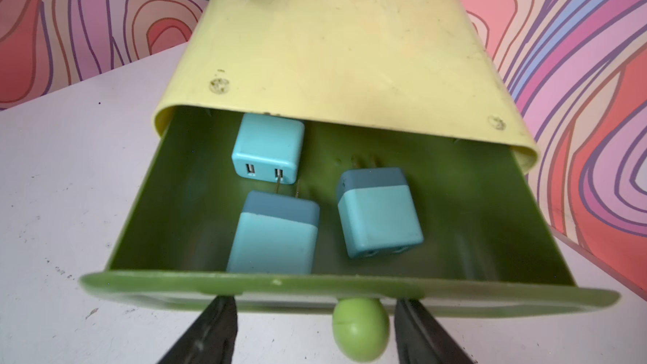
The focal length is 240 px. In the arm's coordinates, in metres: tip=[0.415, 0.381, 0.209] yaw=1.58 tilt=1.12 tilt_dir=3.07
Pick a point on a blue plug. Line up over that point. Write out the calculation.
Blue plug: pixel (381, 227)
Spot straight below the gripper: (322, 310)
Offset right in the image ~ 0.030 m
Offset up in the image ~ 0.037 m
Image right, in the arm's axes = (cos(yaw), sin(yaw)) = (cos(1.58), sin(1.58)) = (-0.009, 1.000)
Image up, in the arm's axes = (-sin(yaw), cos(yaw)) = (-1.000, -0.009)
Move = offset right * image right + offset up * image up = 0.030 * (-0.009, 1.000) + 0.037 * (-1.000, -0.009) = (-0.037, 0.030) m
New position = tip + move = (0.415, 0.381) + (-0.037, 0.030) = (0.378, 0.411) m
Distance to move = sqrt((-0.037)**2 + 0.030**2) = 0.048 m
Lined up before the move (within 0.02 m)? 0.048 >= 0.02, so no
